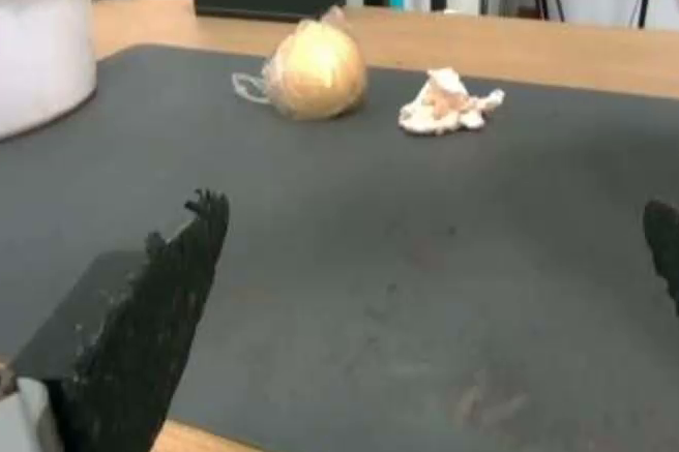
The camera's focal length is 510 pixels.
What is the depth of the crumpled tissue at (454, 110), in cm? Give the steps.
Actual size: about 6.1 cm
Edges: (417, 95), (485, 123)
Size in pixels = sqrt((485 - 417)^2 + (123 - 95)^2) = 74 px
Depth = focal length * actual size / size in pixels = 510 * 6.1 / 74 = 42.0 cm
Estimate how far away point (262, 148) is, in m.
0.412
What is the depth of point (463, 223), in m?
0.327
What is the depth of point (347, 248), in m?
0.309
